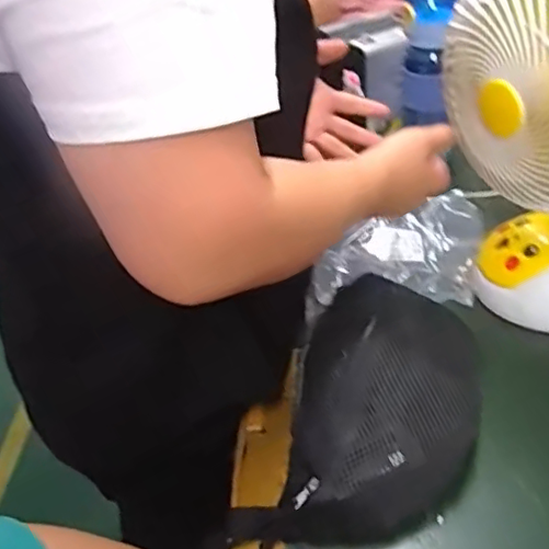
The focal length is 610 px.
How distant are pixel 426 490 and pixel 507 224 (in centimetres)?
32.7

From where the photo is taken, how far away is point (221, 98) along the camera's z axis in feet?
1.044

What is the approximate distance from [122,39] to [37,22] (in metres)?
0.036

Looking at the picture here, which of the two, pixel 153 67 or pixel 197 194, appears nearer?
pixel 153 67

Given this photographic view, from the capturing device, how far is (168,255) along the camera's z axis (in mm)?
345

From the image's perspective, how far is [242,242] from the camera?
1.146ft

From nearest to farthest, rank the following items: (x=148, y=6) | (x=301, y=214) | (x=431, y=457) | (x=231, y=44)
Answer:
(x=148, y=6)
(x=231, y=44)
(x=301, y=214)
(x=431, y=457)

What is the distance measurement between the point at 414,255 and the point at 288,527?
0.345m

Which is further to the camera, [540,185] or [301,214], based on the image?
[540,185]

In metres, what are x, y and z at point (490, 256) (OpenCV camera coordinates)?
(0.224, -0.016, 0.619)

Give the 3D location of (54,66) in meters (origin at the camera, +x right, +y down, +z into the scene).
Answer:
(-0.096, -0.090, 0.301)

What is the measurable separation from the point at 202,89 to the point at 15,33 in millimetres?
83

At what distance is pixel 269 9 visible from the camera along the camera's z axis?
0.357m

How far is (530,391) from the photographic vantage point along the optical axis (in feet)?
1.951

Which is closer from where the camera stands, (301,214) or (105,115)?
(105,115)

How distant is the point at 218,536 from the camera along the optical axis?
506 mm

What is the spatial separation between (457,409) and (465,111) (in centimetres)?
25.8

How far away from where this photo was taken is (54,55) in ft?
0.977

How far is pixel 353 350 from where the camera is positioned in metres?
0.488

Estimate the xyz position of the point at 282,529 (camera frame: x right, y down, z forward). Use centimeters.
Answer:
(0.6, 18.9, 43.2)

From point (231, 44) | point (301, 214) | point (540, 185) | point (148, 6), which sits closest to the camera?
point (148, 6)

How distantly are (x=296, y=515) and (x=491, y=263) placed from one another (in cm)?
33.2

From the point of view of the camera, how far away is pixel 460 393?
0.487 m
